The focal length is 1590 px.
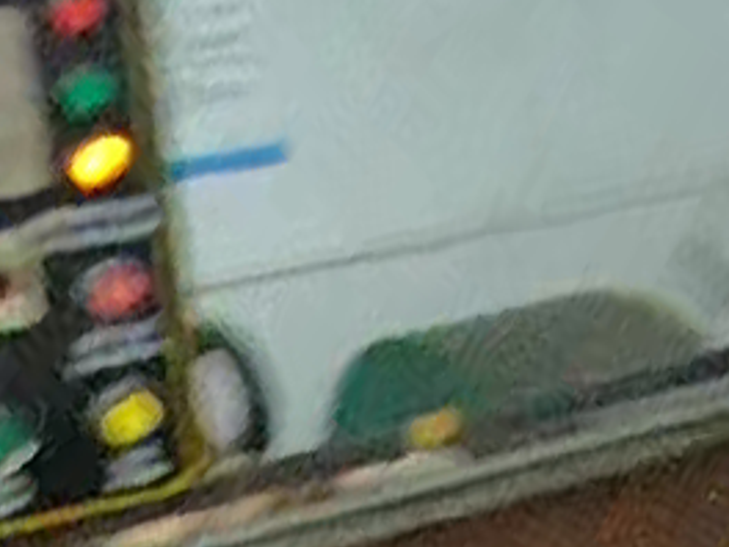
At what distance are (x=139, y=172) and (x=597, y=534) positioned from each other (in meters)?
0.561

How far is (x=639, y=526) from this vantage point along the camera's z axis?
1114mm

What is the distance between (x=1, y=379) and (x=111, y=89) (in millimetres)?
131

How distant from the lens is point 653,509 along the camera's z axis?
1.102m

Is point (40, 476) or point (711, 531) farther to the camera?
point (711, 531)

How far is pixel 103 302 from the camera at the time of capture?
690mm

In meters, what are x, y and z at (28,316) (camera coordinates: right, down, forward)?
(-0.143, 0.018, 0.677)

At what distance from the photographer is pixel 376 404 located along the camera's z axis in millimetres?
1490

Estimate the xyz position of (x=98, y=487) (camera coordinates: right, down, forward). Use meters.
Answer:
(-0.117, 0.094, 0.697)

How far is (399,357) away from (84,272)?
76.5cm

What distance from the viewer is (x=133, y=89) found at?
0.674m

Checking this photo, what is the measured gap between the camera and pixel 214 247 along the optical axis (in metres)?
2.711

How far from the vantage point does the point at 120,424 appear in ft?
2.284

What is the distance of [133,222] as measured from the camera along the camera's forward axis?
2.249 ft

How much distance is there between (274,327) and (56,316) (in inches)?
79.04

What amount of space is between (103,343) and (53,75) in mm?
117

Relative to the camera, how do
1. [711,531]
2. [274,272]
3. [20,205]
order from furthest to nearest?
1. [274,272]
2. [711,531]
3. [20,205]

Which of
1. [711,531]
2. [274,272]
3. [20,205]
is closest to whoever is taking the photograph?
[20,205]

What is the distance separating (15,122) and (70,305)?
0.082 metres

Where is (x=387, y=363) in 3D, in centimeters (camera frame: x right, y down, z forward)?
(2.1, 8.2, 144.7)

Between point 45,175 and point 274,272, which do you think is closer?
point 45,175

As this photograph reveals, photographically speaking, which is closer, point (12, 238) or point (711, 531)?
point (12, 238)

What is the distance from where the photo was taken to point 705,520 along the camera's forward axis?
1117mm
